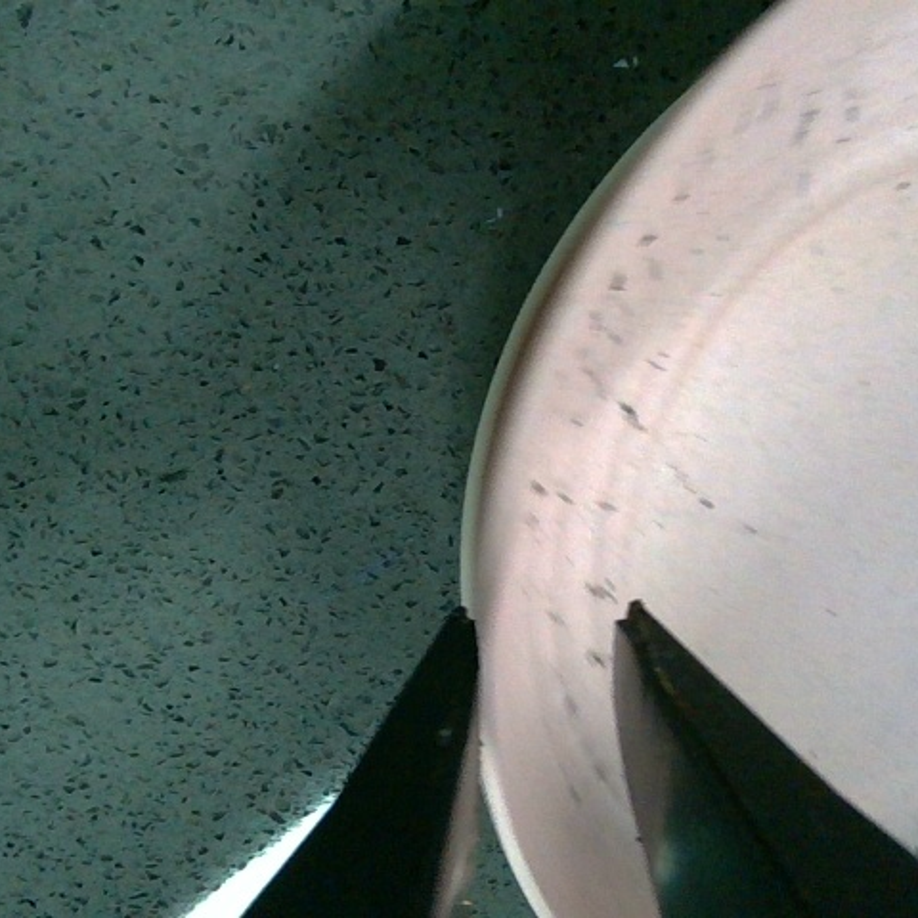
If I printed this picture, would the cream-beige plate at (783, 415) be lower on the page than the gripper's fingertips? No.
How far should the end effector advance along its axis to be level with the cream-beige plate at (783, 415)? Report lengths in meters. Still 0.062 m.
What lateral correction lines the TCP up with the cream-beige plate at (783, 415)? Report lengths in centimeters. Best guess: 5.5 cm right.
